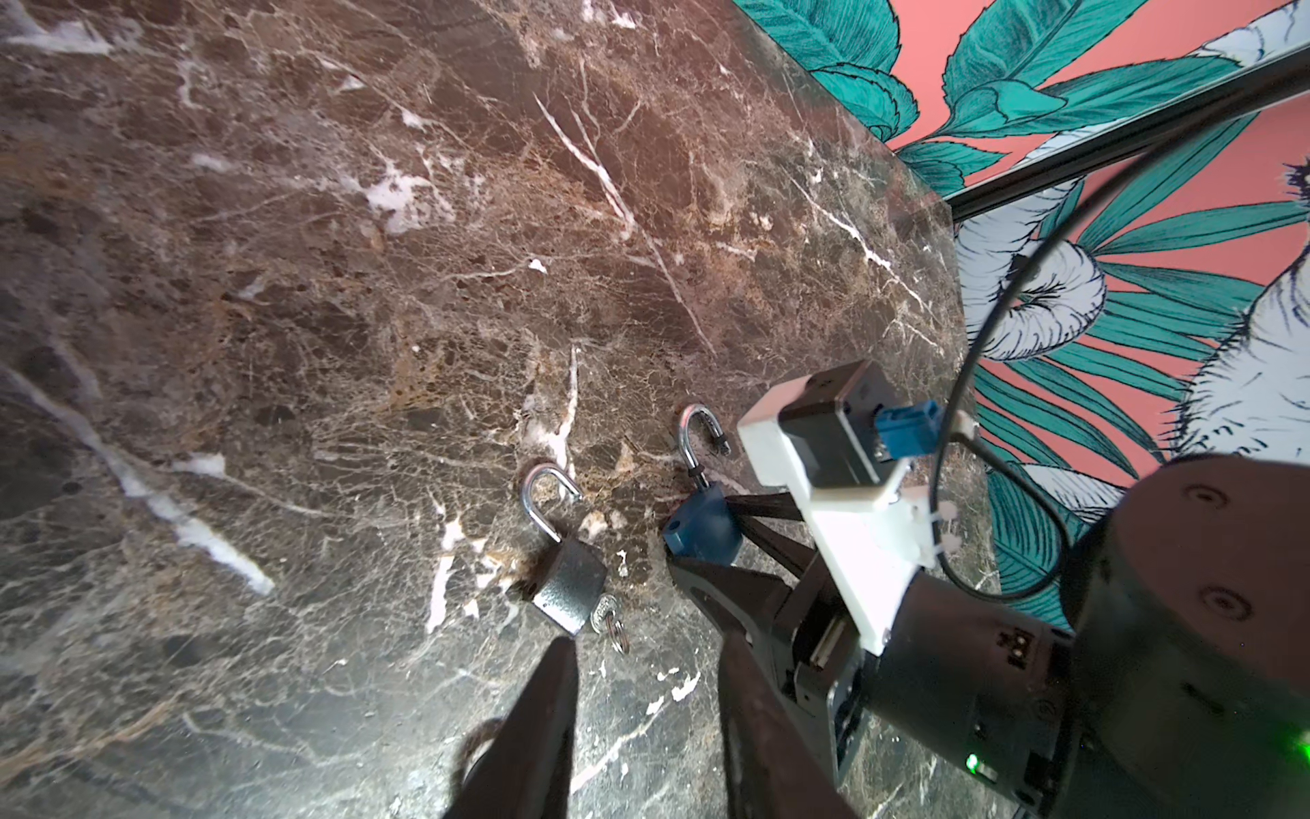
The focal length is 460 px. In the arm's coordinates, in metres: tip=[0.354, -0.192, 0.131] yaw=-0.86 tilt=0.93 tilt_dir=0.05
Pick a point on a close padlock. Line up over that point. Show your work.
Close padlock: pixel (566, 592)
Going straight down, the gripper lands at: (448, 587)
Error right in the picture ≈ 0.046 m
Error up in the picture ≈ -0.005 m
Picture right, in the arm's axes = (cos(yaw), sin(yaw)) = (cos(-0.86), sin(-0.86)) = (0.652, -0.758)
Picture up, in the arm's axes = (-sin(yaw), cos(yaw)) = (0.758, 0.652)
Move = error right · picture right + error up · picture up = 0.046 · (0.652, -0.758) + (-0.005) · (0.758, 0.652) = (0.026, -0.038) m
New position = tip + move = (0.354, -0.192) + (0.026, -0.038) = (0.380, -0.230) m
Distance to move = √(0.026² + (-0.038)²) = 0.046 m
Lined up before the move (within 0.02 m)? 0.046 ≥ 0.02, so no
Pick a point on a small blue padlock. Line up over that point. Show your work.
Small blue padlock: pixel (703, 533)
Going straight down, the gripper lands at: (448, 587)
Error right in the picture ≈ 0.131 m
Error up in the picture ≈ 0.014 m
Picture right, in the arm's axes = (cos(yaw), sin(yaw)) = (cos(-0.86), sin(-0.86)) = (0.652, -0.758)
Picture up, in the arm's axes = (-sin(yaw), cos(yaw)) = (0.758, 0.652)
Move = error right · picture right + error up · picture up = 0.131 · (0.652, -0.758) + 0.014 · (0.758, 0.652) = (0.096, -0.090) m
New position = tip + move = (0.354, -0.192) + (0.096, -0.090) = (0.450, -0.282) m
Distance to move = √(0.096² + (-0.090)²) = 0.132 m
Lined up before the move (within 0.02 m)? 0.132 ≥ 0.02, so no
